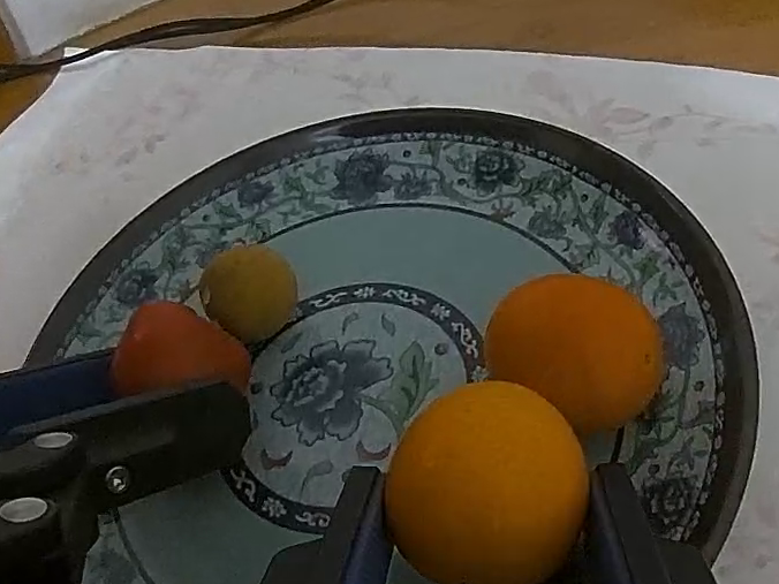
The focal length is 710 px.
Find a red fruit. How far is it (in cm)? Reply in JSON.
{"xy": [167, 348], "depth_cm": 14.0}
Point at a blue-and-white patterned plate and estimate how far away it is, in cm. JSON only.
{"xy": [410, 219], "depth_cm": 19.3}
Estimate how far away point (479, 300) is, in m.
0.171
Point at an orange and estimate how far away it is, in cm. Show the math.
Position in the image: (488, 473)
Opposite edges: (389, 469), (585, 501)
Apparent span = √((585 - 389)² + (501 - 469)²) = 199 px
Physical span ≈ 3.2 cm
Depth = focal length · physical span / apparent span = 710 · 3.2 / 199 = 11.4 cm
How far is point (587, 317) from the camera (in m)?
0.130
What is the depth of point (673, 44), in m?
0.259
